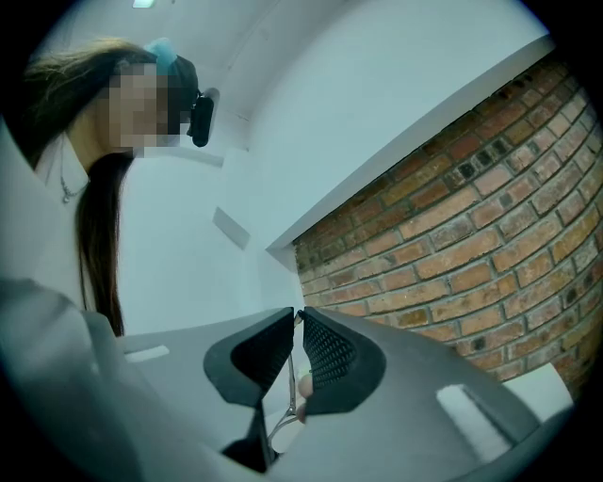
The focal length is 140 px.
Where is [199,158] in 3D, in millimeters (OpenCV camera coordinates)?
(-661, -527, 721)

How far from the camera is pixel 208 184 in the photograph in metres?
0.687

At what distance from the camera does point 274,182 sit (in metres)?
0.627

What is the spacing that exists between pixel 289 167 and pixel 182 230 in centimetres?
55.3

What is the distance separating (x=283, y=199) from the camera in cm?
56.1

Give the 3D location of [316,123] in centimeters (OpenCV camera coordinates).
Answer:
(5.4, -44.6, 45.2)

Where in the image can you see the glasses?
(289, 381)

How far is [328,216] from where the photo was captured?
0.583 m

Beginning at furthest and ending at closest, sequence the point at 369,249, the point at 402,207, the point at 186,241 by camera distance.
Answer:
the point at 186,241 > the point at 369,249 > the point at 402,207

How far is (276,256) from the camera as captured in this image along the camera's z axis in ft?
2.273

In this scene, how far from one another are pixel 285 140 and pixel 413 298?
812 mm

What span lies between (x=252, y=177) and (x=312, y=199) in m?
0.603

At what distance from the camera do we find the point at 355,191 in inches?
16.78

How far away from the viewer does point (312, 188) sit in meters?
0.441

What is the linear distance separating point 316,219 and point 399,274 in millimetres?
334

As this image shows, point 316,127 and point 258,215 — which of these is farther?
point 258,215

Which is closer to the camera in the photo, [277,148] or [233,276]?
[233,276]

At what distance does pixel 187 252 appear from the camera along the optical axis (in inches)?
20.03
